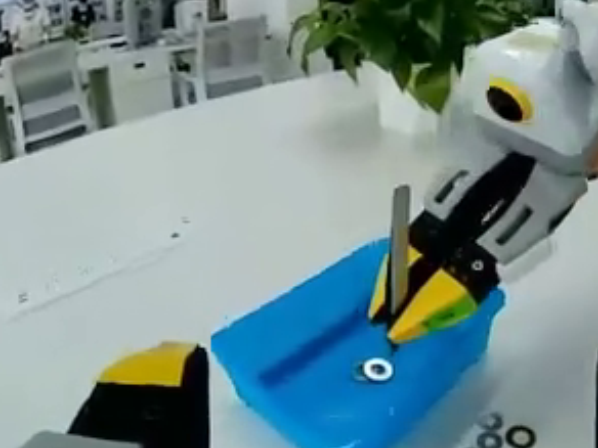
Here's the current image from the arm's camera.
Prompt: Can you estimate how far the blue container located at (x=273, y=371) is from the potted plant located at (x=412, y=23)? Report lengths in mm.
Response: 510 millimetres

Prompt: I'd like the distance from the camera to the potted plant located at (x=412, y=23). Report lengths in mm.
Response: 565 millimetres

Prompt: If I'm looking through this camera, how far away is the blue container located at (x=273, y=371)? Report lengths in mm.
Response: 303 millimetres

